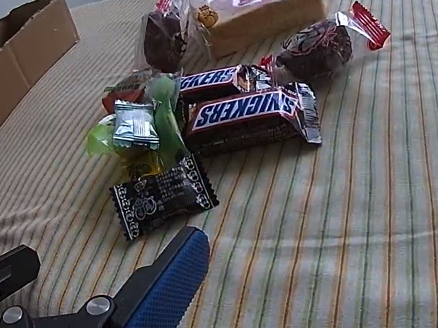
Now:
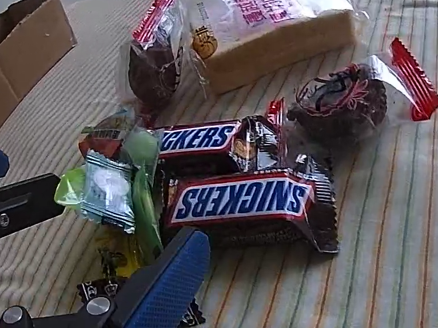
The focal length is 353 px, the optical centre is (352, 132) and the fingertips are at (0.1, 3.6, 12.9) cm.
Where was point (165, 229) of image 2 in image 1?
[187, 135]
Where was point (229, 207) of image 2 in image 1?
[238, 113]
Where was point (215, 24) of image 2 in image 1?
[214, 3]
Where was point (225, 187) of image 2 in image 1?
[234, 101]
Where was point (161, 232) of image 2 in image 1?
[184, 138]
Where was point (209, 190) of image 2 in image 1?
[222, 104]
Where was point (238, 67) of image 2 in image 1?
[234, 36]
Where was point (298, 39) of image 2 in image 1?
[280, 13]
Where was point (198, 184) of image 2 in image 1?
[212, 102]
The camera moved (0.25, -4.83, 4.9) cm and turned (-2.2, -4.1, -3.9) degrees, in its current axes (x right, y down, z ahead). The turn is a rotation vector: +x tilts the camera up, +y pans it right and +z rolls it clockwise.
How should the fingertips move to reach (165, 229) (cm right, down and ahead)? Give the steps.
In image 1: (187, 135)
Lens distortion: too large to triangulate
Depth ≈ 12.3 cm
Right of the camera ≈ -7.5 cm
Down from the camera ≈ 3.9 cm
From the fingertips = (right, down, depth) - fingertips = (-7.5, 3.9, 12.3) - (0.1, 3.6, 12.9) = (-7.6, 0.3, -0.6) cm
Between the fingers? no
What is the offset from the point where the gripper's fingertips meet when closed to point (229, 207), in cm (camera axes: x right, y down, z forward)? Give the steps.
In image 1: (238, 113)
Lens distortion: small
Corrected for the turn = (238, 113) rotated by (2.2, 4.1, 3.9) degrees = (267, 93)
Parallax in y = 93 - 207 = -114 px
Pixels from centre = 93 - 132 = -39 px
Depth = (focal length * move down - pixels from centre * move ahead) / parallax = (353 * (-4.83) - (-39) * 4.9) / (-114) = (-1704.99 - (-191.1)) / (-114) = -1513.89 / (-114) = 13.3 cm
Right of the camera ≈ -4.9 cm
Down from the camera ≈ 3.0 cm
From the fingertips = (right, down, depth) - fingertips = (-4.9, 3.0, 13.3) - (0.1, 3.6, 12.9) = (-5.0, -0.6, 0.4) cm
Between the fingers? maybe
